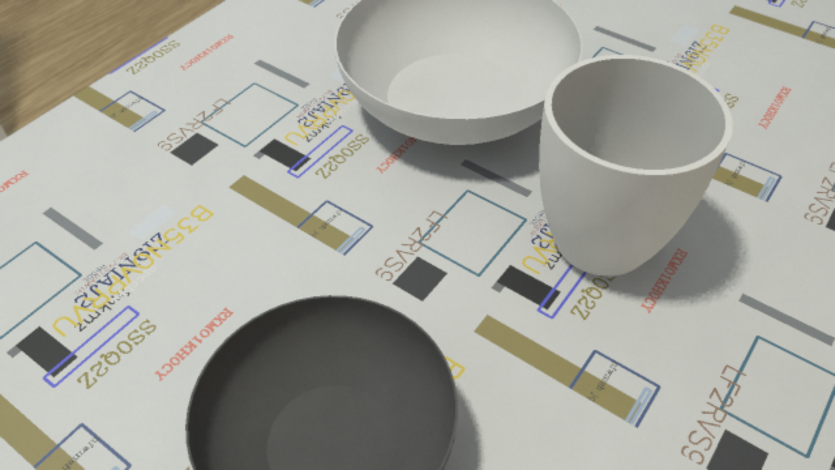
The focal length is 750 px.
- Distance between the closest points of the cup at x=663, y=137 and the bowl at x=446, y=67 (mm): 30
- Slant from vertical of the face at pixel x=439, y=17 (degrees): 39
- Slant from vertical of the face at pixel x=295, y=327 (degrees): 25
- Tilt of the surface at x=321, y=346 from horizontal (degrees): 42
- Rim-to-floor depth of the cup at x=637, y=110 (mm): 102
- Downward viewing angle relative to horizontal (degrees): 49
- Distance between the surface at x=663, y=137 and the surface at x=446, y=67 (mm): 197
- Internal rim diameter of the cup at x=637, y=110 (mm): 91
